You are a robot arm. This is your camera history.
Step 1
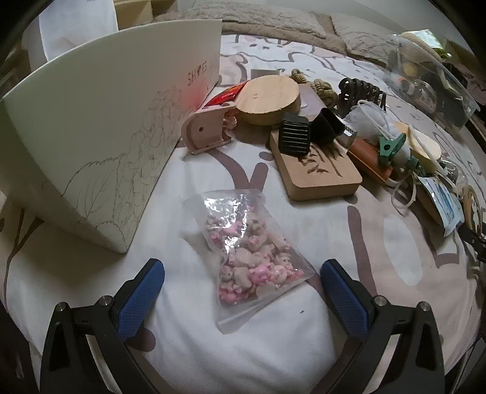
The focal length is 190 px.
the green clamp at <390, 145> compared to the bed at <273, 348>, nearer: The bed
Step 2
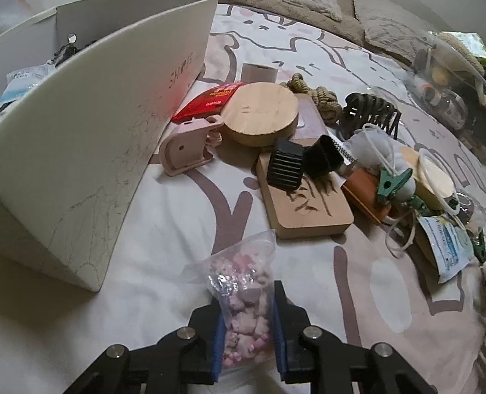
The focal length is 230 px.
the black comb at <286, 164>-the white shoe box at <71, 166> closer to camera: The white shoe box
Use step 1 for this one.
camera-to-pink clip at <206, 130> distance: 15.0 cm
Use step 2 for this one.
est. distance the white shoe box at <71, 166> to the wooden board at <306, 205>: 14.6 cm
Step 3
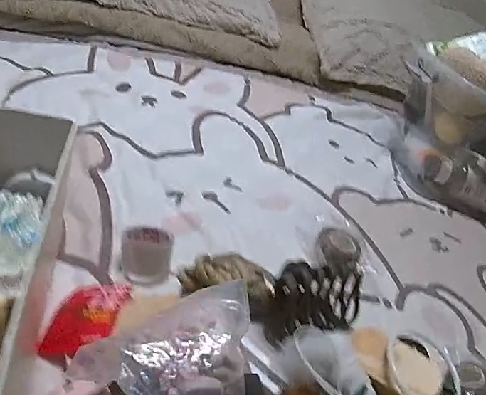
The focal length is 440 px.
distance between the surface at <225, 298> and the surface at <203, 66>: 67.8 cm
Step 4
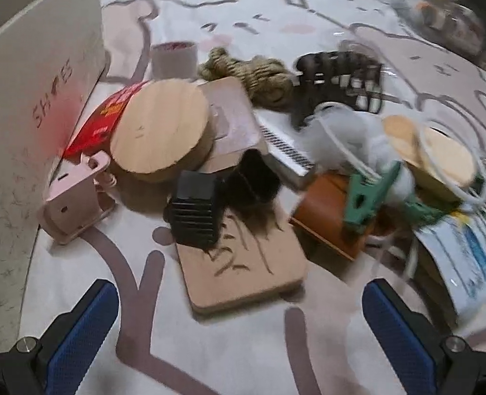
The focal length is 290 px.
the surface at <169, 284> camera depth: 14.9 cm
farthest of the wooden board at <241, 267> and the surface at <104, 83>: The surface at <104, 83>
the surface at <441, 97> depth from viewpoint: 30.1 cm
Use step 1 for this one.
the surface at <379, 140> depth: 13.6 cm
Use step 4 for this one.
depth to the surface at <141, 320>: 13.5 cm
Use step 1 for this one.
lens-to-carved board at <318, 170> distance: 13.1 cm
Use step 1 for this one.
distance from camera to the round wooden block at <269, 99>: 15.0 cm
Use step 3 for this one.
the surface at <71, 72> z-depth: 63.9 cm
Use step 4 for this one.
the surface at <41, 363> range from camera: 5.7 cm
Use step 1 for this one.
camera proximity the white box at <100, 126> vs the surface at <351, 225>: The white box at <100, 126>
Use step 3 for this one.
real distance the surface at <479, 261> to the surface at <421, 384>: 35.6 cm
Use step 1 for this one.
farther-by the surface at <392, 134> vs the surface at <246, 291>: 4.2 cm
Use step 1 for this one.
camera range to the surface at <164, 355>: 7.1 cm
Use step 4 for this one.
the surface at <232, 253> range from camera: 14.8 cm
